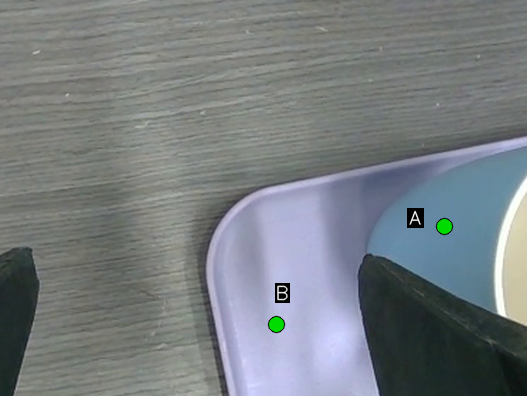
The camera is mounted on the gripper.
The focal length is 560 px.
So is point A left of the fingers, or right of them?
right
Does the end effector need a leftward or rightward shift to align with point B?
right
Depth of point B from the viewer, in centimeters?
24.0
